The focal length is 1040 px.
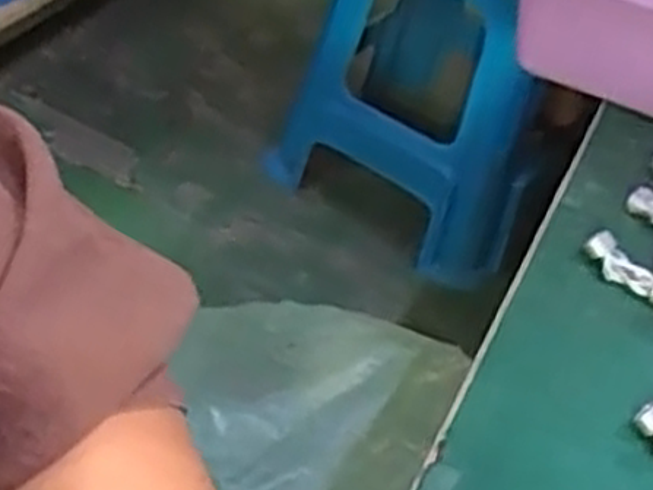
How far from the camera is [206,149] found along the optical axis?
5.259 ft

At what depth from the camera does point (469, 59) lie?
1.660m

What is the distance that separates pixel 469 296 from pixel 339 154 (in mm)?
276

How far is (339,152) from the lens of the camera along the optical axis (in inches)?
59.35

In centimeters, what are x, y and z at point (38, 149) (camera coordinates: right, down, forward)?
(-8.8, -2.9, 31.2)

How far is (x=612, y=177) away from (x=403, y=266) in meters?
0.924

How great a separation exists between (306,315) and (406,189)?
0.805 metres

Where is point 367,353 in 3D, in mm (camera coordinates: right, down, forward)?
(27, 75, 723)

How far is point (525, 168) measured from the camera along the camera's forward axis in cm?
141.9

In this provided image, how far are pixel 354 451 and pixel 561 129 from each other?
0.791 m

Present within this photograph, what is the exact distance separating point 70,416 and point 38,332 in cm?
2.4

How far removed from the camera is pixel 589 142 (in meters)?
0.562

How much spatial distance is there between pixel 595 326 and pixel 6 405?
27.5 cm

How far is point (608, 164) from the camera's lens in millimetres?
542

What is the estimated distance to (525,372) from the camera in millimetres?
427

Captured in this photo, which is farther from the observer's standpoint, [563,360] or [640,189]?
[640,189]

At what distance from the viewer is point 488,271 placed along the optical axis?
1460 mm

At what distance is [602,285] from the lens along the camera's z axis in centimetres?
47.1

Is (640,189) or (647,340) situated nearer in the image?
(647,340)

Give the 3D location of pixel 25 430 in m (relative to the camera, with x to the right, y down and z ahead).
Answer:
(-0.077, 0.048, 0.260)
